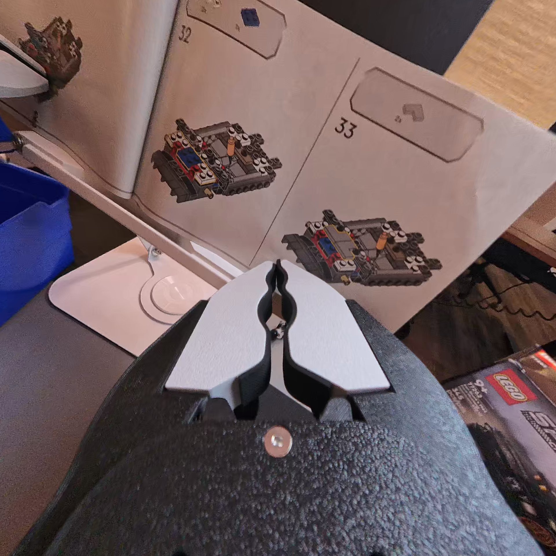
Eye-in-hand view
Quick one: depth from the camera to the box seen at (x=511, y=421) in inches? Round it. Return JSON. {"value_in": 9}
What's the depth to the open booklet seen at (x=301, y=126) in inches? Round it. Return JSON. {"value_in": 4}
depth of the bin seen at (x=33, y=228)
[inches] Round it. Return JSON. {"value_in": 8}
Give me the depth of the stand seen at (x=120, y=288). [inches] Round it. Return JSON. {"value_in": 11}
